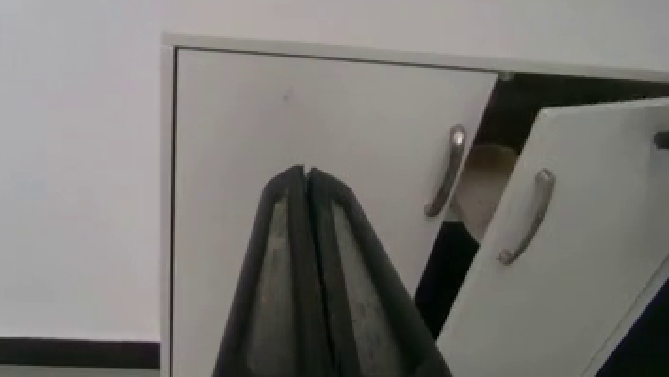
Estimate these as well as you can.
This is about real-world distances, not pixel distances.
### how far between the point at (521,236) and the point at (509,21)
Roughly 17.5 cm in a straight line.

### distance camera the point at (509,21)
About 50.7 cm from the camera.

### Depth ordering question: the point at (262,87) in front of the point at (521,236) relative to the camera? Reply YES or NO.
YES

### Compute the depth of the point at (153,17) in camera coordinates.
Looks like 63.6 cm.

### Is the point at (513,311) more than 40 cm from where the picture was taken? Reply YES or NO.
YES

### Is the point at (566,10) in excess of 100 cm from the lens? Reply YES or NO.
NO

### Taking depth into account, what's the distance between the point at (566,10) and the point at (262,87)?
Just about 28.9 cm.

